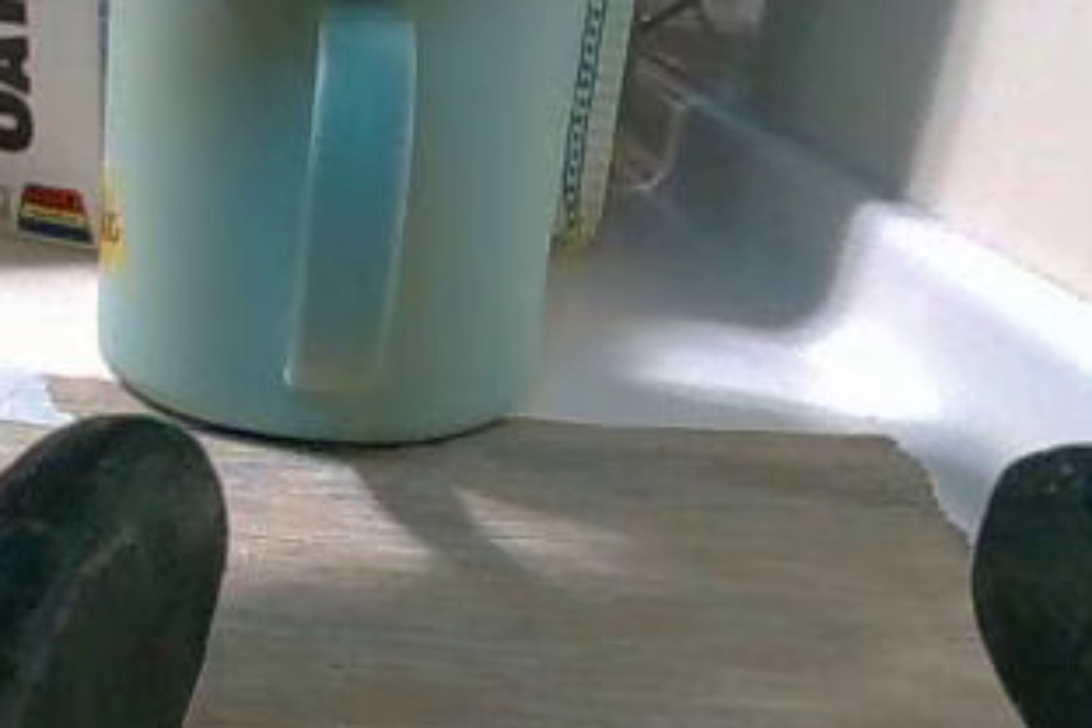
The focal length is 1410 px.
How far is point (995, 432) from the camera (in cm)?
24.0
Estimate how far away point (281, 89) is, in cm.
19.9
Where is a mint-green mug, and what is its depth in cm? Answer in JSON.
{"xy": [337, 89], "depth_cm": 18.0}
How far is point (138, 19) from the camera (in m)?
0.211
